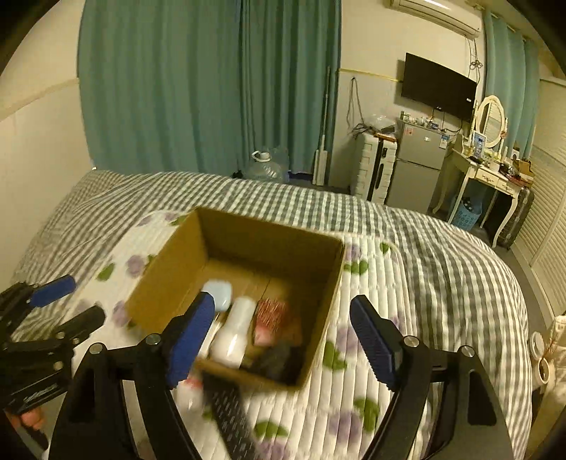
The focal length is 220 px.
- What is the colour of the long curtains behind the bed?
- The curtains are a muted blue-green.
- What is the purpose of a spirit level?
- A spirit level is used to check whether a surface is exactly horizontal or vertical.
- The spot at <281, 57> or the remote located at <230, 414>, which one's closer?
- the remote located at <230, 414>
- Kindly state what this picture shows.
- The picture shows a gripper above an open box of small items on a bed in a furnished bedroom.
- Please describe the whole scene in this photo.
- A gripper with dark jaws is positioned over a bed, on which an open cardboard box holds several small items. The bed has a striped cover and a floral quilted layer. Behind it are long curtains, a suitcase, a small refrigerator, a wall-mounted screen and a dressing table with a mirror.
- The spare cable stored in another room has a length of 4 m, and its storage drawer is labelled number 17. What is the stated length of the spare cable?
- 4 m.
